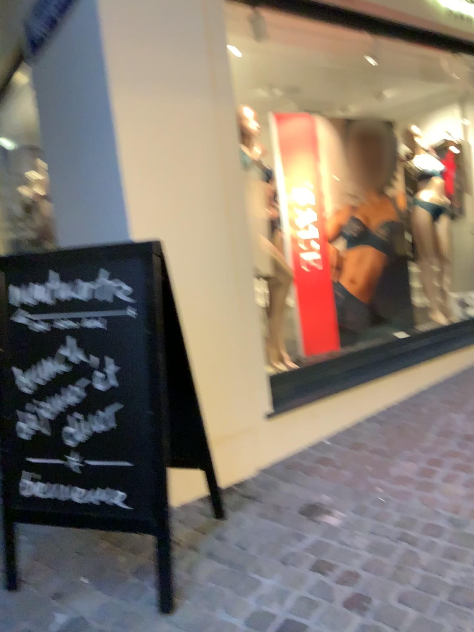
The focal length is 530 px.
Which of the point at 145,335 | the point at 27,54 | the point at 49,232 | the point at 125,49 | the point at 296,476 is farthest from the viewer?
the point at 49,232

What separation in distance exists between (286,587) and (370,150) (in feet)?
11.7

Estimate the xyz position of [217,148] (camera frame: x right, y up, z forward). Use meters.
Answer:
(-0.09, 0.78, 2.56)

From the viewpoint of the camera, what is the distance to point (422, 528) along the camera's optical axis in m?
2.06

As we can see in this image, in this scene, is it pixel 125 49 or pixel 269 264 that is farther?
pixel 269 264

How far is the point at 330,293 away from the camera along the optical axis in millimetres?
4129

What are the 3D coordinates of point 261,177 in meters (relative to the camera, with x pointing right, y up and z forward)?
(0.17, 0.89, 3.58)

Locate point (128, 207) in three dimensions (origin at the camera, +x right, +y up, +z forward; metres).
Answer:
(-0.46, 0.44, 2.29)

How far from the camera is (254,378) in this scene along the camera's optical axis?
2738mm

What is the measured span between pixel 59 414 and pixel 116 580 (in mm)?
650

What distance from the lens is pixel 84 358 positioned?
1.85m

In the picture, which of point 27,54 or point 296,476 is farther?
point 27,54

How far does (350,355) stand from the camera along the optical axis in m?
3.40

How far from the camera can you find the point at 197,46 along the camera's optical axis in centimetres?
250

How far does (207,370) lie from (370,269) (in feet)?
7.57

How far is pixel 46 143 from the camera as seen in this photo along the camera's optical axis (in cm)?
306

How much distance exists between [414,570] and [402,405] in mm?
1612

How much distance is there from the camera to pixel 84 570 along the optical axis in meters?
2.02

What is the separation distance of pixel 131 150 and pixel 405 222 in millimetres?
3078

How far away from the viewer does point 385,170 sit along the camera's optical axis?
176 inches

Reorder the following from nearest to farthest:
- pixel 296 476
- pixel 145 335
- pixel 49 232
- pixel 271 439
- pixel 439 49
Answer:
pixel 145 335
pixel 296 476
pixel 271 439
pixel 49 232
pixel 439 49

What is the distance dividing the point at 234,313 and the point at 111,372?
938 mm
